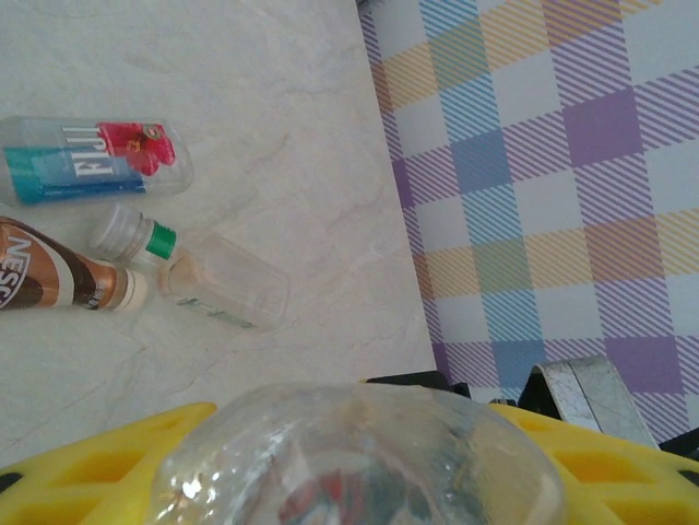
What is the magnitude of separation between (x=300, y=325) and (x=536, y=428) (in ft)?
1.39

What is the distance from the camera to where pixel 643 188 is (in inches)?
23.06

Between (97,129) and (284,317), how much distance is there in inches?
10.25

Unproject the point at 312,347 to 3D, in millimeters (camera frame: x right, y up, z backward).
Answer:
(-35, -97, -502)

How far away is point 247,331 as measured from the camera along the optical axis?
430mm

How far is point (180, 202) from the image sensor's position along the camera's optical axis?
38.9 centimetres

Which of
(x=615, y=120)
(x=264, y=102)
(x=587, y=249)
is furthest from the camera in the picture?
(x=587, y=249)

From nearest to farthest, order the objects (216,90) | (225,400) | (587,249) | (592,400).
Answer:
(592,400), (225,400), (216,90), (587,249)

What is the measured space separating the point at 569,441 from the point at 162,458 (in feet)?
0.22

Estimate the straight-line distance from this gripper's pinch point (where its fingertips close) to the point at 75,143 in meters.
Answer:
0.27

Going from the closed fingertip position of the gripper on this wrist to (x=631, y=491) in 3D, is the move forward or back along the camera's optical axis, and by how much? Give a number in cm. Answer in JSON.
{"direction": "back", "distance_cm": 3.5}

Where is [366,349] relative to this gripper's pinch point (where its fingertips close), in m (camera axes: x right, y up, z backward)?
(0.031, -0.082, -0.494)

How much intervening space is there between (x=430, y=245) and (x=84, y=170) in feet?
1.98

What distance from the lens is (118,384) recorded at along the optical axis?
0.33m

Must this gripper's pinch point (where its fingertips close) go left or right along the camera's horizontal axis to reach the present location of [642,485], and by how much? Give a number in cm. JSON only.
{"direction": "right", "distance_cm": 4.1}

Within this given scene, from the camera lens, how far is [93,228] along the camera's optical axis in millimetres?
325

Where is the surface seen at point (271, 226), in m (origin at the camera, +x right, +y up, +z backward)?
(-0.079, 0.041, -0.475)

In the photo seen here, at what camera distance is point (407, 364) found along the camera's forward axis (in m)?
0.67

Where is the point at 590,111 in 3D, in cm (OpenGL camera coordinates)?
(35.0, 21.6, -60.2)

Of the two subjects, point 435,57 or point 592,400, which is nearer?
point 592,400

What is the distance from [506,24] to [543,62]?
0.271 ft

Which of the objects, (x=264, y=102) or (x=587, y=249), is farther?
(x=587, y=249)

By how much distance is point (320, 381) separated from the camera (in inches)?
19.89

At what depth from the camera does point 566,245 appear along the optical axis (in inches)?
25.83

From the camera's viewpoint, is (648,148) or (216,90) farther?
(648,148)

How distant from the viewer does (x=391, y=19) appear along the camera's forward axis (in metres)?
0.74

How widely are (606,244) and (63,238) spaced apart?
0.67 metres
